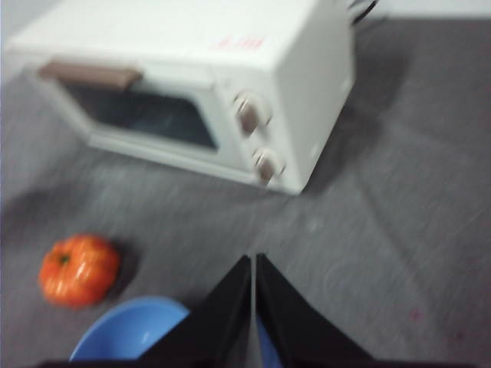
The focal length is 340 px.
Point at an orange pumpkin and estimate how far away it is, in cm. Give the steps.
Pixel: (80, 266)
Endpoints: (44, 260), (113, 281)
Size in pixels = sqrt((113 - 44)**2 + (281 - 260)**2) = 72 px
Actual size ~ 8.2 cm
Depth = focal length * actual size / size in pixels = 340 * 8.2 / 72 = 38.7 cm
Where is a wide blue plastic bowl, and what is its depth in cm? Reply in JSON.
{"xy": [123, 333], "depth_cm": 34.8}
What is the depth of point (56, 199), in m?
0.523
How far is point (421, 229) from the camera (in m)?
0.372
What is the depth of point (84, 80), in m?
0.348
